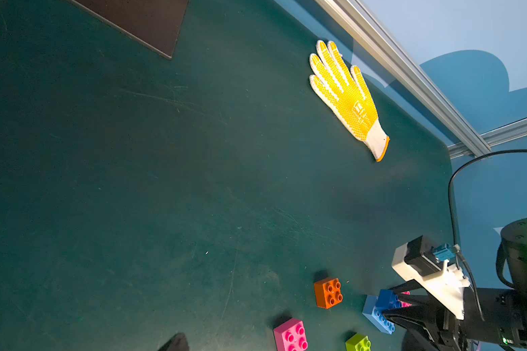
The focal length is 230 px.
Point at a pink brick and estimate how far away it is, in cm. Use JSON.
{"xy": [289, 333], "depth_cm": 25.5}
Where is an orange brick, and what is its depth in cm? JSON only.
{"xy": [327, 287], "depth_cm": 30.2}
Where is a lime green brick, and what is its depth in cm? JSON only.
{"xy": [358, 344], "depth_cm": 33.0}
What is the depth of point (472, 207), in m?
0.68
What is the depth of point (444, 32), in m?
0.41
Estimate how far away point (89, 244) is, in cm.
18.0
